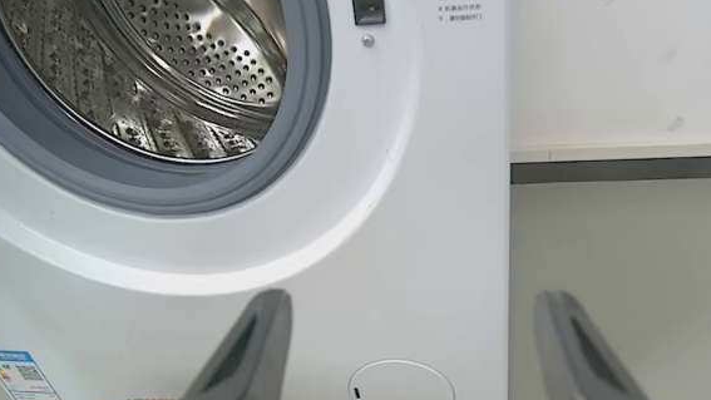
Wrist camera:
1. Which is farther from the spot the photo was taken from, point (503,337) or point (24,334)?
Point (24,334) is deeper.
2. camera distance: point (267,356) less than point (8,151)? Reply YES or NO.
YES
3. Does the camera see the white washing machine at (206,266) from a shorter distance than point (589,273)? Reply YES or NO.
YES
